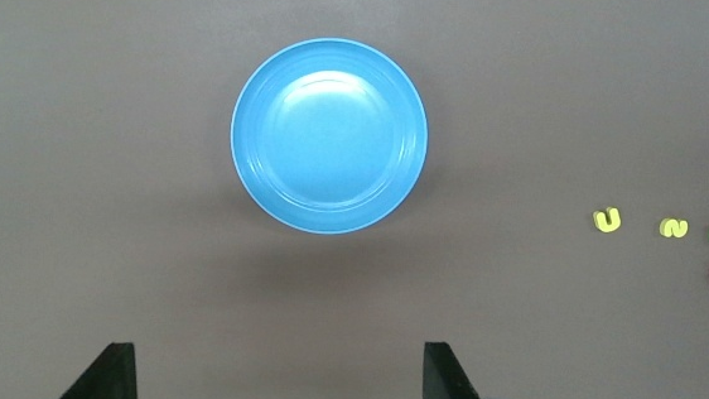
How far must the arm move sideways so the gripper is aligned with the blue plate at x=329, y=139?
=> right by 28 mm
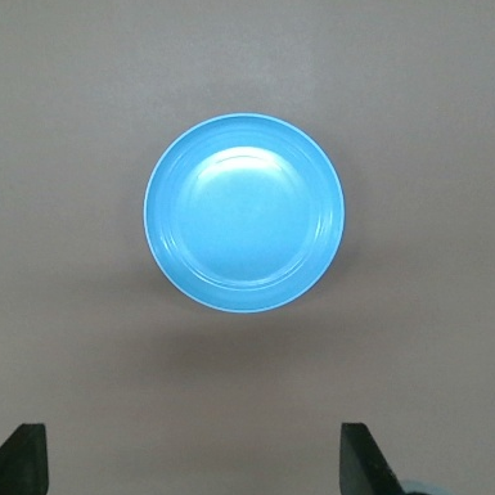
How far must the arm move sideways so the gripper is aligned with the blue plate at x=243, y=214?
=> right by 27 mm
